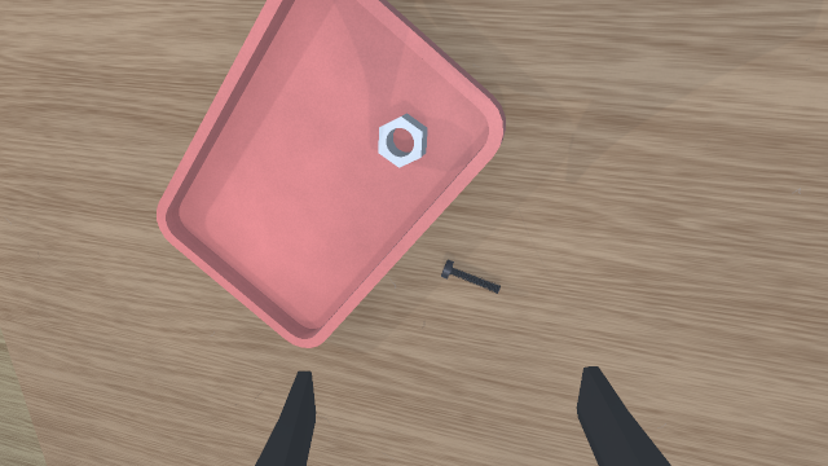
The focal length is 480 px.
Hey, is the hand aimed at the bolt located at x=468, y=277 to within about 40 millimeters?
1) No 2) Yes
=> 2)
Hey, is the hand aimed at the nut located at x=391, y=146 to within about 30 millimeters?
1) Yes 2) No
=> 2)
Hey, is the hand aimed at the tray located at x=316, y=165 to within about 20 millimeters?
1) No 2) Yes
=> 1)
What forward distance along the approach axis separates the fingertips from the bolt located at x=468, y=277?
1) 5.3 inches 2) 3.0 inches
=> 2)
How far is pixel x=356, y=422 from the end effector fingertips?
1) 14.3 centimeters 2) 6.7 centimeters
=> 1)
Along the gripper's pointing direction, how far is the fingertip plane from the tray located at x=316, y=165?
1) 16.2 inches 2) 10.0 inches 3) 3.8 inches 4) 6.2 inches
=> 3)
